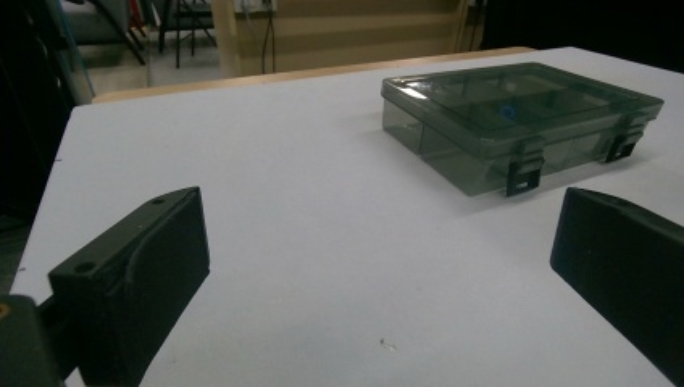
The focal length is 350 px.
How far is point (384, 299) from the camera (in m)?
0.175
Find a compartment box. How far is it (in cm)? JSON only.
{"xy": [517, 121], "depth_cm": 24.8}
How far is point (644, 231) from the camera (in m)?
0.070
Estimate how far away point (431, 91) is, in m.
0.309
